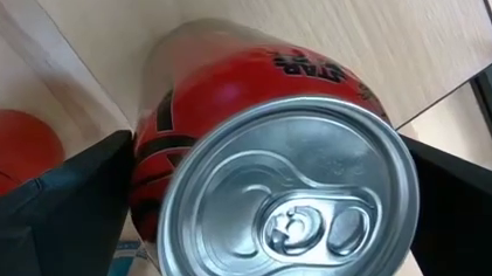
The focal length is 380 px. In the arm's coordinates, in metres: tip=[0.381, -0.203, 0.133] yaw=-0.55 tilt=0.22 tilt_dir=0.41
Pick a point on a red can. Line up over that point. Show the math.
Red can: pixel (267, 171)
Where the gripper would land: (265, 150)
Error right in the image ≈ -0.007 m
Error up in the image ≈ 0.007 m, ignoring height (the point only appears below the landing spot because of the viewpoint)
Image right, in the arm's axes = (cos(yaw), sin(yaw)) = (cos(-0.55), sin(-0.55)) = (0.853, -0.523)
Image up, in the arm's axes = (-sin(yaw), cos(yaw)) = (0.523, 0.853)
Move = error right × image right + error up × image up = -0.007 × (0.853, -0.523) + 0.007 × (0.523, 0.853) = (-0.002, 0.010) m
Goal = tip + move = (0.381, -0.203) + (-0.002, 0.010) = (0.379, -0.193) m
Distance to move = √((-0.002)² + 0.010²) = 0.010 m
Already lined up (within 0.02 m)? 0.010 < 0.02, so yes
